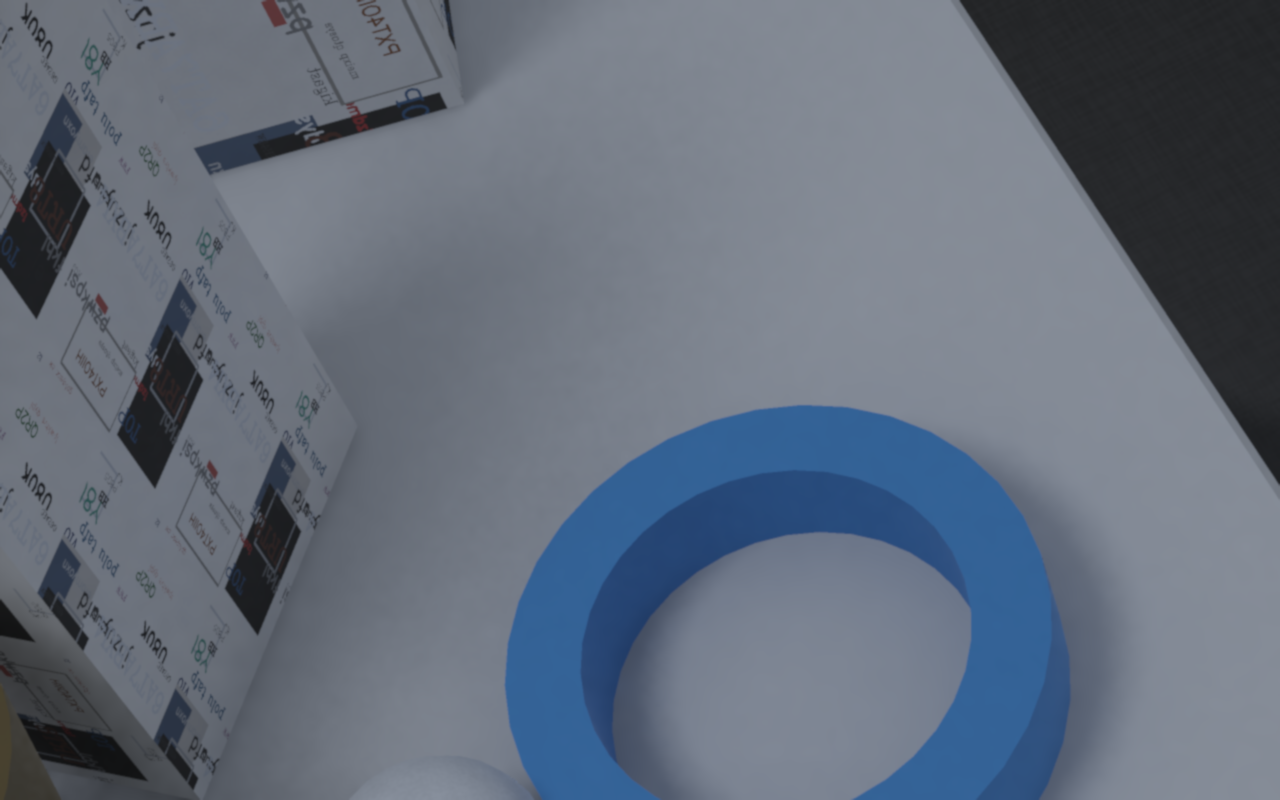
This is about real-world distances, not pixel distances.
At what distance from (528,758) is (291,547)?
0.089m

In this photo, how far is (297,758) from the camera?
0.693 metres

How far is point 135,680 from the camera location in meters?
0.661

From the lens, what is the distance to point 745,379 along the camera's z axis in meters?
0.716

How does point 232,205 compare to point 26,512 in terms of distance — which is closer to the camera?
point 26,512

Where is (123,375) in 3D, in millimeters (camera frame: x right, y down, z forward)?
(-96, -5, 641)

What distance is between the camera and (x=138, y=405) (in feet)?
2.126

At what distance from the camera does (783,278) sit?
72.8cm

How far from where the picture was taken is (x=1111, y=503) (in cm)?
67.8

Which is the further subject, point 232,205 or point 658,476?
point 232,205

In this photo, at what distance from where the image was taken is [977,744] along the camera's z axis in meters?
0.629

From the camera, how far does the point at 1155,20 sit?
1643 mm

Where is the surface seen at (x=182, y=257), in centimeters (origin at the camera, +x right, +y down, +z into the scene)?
(-8.7, -2.7, 65.6)

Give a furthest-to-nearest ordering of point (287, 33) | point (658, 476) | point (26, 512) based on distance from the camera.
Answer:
point (287, 33) → point (658, 476) → point (26, 512)

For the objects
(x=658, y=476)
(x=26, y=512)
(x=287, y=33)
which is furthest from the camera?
(x=287, y=33)

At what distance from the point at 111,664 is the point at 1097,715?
188 millimetres

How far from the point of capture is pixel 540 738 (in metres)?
0.653

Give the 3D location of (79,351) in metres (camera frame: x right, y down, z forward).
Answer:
(-0.102, -0.009, 0.626)

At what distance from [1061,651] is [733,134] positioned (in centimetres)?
15.9

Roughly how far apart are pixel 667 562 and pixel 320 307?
116mm

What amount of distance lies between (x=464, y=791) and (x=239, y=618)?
86 millimetres

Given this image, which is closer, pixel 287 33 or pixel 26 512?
pixel 26 512

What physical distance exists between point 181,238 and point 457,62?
0.472 ft
